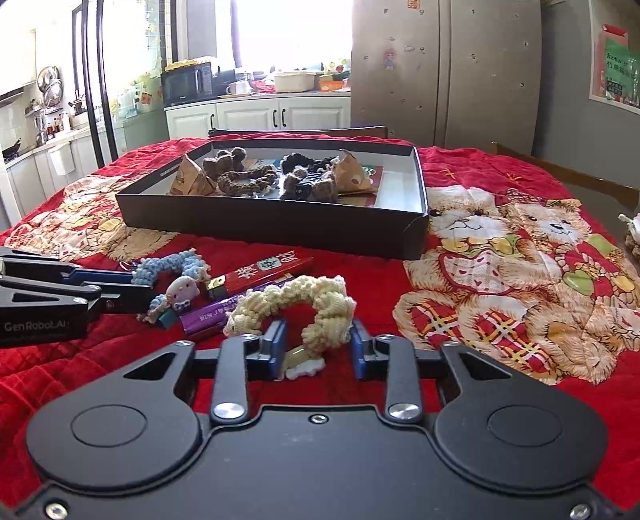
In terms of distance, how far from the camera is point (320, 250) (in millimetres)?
239

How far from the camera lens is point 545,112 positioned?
3.288 ft

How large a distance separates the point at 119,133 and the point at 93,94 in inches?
15.43

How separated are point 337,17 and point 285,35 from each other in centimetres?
41.3

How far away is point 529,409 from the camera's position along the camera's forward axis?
0.153 feet

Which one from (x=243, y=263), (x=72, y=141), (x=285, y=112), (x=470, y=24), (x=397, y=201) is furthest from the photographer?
(x=72, y=141)

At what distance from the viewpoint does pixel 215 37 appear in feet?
5.735

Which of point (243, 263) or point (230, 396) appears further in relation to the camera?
point (243, 263)

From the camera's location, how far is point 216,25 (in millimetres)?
1686

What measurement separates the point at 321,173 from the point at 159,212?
0.179 m

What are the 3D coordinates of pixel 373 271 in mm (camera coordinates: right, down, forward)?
(41, 14, 216)

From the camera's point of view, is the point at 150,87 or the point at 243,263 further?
the point at 150,87

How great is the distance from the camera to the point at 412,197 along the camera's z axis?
0.300m

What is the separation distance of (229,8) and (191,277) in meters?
2.480

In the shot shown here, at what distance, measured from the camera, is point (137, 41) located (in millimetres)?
1482

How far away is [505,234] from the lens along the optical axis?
0.831 feet

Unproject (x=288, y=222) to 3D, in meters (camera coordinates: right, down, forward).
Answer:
(-0.023, -0.023, 0.234)
